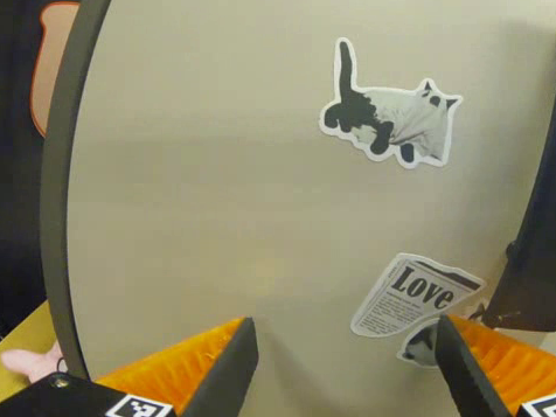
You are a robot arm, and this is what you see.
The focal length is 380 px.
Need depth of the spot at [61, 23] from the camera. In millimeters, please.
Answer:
535
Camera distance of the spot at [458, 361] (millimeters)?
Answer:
113
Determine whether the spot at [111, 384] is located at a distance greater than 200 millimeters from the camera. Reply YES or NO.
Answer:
NO
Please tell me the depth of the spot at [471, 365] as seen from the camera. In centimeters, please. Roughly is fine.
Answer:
10
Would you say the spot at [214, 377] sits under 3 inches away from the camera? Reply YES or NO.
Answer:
NO
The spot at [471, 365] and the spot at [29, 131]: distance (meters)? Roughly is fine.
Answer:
0.77
